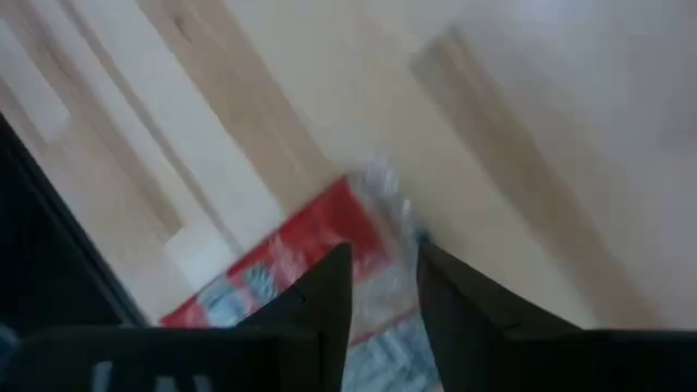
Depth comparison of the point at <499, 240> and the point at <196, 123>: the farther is the point at <196, 123>.
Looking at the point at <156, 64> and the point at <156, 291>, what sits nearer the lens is the point at <156, 64>.
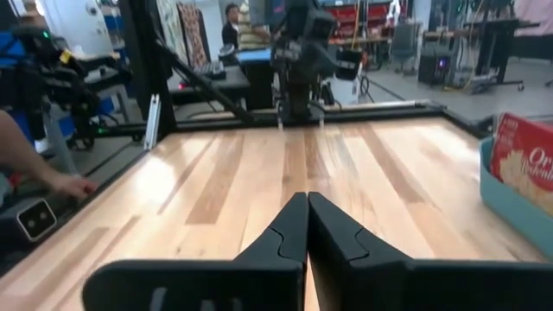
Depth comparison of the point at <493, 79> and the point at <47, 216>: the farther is the point at <493, 79>.
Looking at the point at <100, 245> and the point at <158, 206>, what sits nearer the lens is the point at <100, 245>.
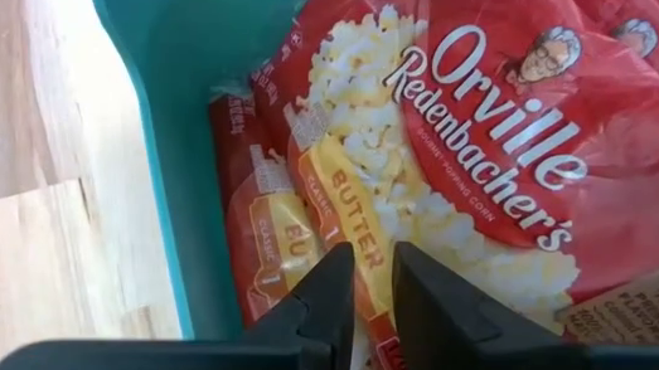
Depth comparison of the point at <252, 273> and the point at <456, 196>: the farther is the point at <252, 273>.
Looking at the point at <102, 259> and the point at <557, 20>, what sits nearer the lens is the point at <557, 20>.
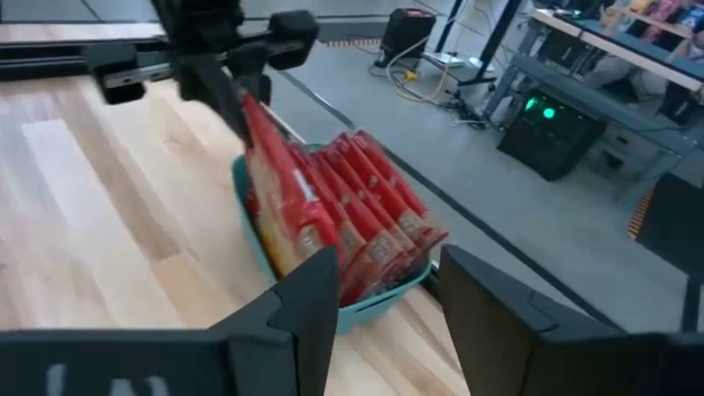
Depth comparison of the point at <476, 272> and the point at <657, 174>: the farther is the point at <657, 174>.
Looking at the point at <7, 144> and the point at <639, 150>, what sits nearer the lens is the point at <7, 144>.
